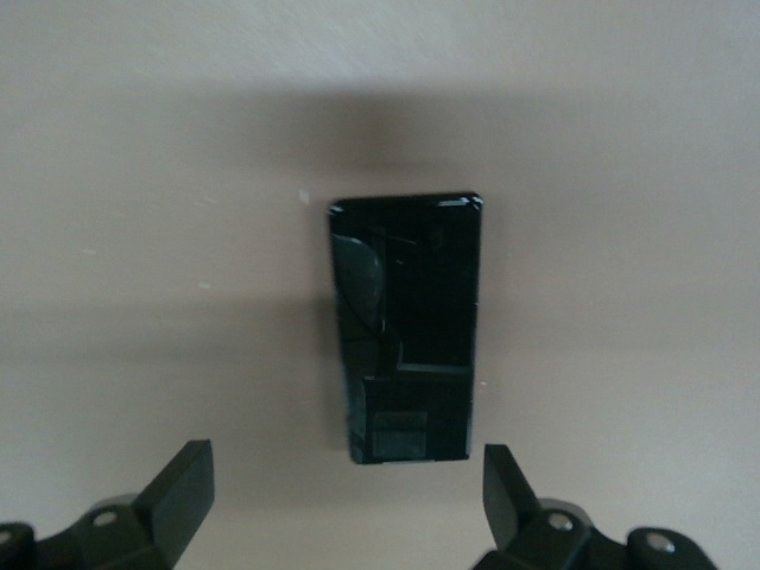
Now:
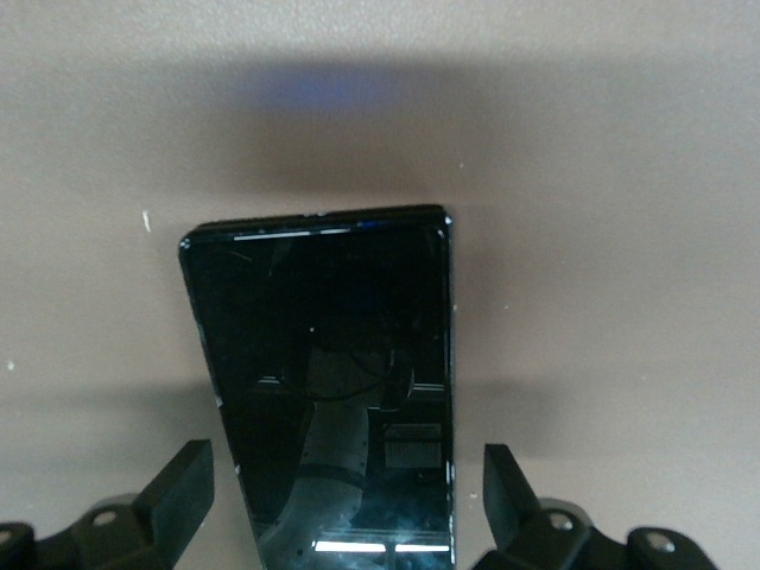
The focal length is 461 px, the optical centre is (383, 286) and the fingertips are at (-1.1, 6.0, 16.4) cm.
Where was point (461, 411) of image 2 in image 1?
[481, 330]
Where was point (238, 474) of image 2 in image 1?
[344, 370]
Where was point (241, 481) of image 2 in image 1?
[346, 374]
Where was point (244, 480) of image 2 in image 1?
[348, 372]
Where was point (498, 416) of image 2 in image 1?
[504, 335]
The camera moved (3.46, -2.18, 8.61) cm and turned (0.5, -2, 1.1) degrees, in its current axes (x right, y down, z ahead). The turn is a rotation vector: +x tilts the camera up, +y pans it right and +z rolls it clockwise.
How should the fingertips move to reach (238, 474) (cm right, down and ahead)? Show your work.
Match in image 1: (344, 370)
Lens distortion: small
Without the rotation = (344, 370) rotated by (-0.5, 2, -1.1) degrees = (362, 375)
Shift in x = 362 - 238 = 124 px
Pixels from centre = 362 - 383 = -21 px
Depth = (focal length * move right - pixels from centre * move ahead) / shift = (461 * 3.46 - (-21) * 8.61) / 124 = (1595.06 - (-180.81)) / 124 = 1775.87 / 124 = 14.3 cm
Right of the camera = (x - centre x) * depth / focal length = (238 - 383) * 14.3 / 461 = -4.5 cm
Down from the camera = (y - centre y) * depth / focal length = (474 - 286) * 14.3 / 461 = 5.8 cm
From the fingertips = (right, down, depth) - fingertips = (-4.5, 5.8, 14.3) - (-1.1, 6.0, 16.4) = (-3.4, -0.2, -2.1) cm
Would the fingertips close on that exact spot? maybe
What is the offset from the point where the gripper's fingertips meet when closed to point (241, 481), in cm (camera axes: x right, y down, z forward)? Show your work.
Match in image 1: (346, 374)
Lens distortion: small
Without the rotation = (346, 374) rotated by (-0.5, 2, -1.1) degrees = (364, 379)
Shift in x = 364 - 241 = 123 px
Pixels from centre = 364 - 383 = -19 px
Depth = (focal length * move right - pixels from centre * move ahead) / shift = (461 * 3.46 - (-19) * 8.61) / 123 = (1595.06 - (-163.59)) / 123 = 1758.65 / 123 = 14.3 cm
Right of the camera = (x - centre x) * depth / focal length = (241 - 383) * 14.3 / 461 = -4.4 cm
Down from the camera = (y - centre y) * depth / focal length = (481 - 286) * 14.3 / 461 = 6.0 cm
From the fingertips = (right, down, depth) - fingertips = (-4.4, 6.0, 14.3) - (-1.1, 6.0, 16.4) = (-3.3, 0.0, -2.1) cm
Would the fingertips close on that exact spot? maybe
